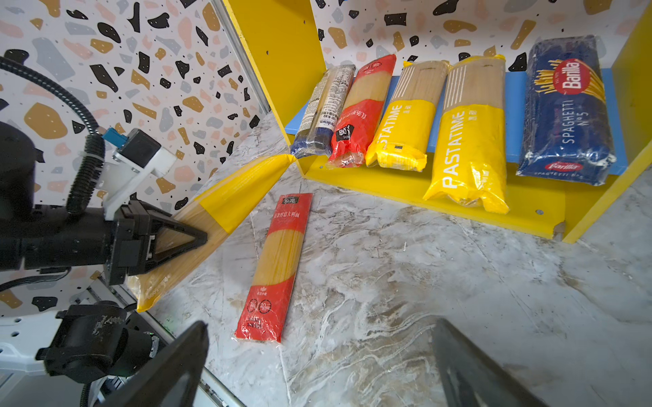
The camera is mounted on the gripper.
Question: How much reach is still needed along the approach axis to get level with the red pack at (361,115)?
Answer: 0.317 m

Question: How much reach is still needed along the approach axis to get level with the dark blue Barilla pack at (567,149)?
Answer: 0.160 m

Question: How much reach is still needed along the approach axis to get level with the yellow PASTATIME bag at (399,144)?
Answer: 0.247 m

Question: Relative to where the hand is now, is the yellow PASTATIME bag at (399,144) left or right?
Answer: right

Question: How far must the arm move sideways so the gripper is aligned with the red pack at (361,115)?
Answer: right 0.068 m

Question: Horizontal and vertical move so the jaws point at the dark blue Barilla pack at (567,149)?
Answer: right 0.247 m and up 0.030 m

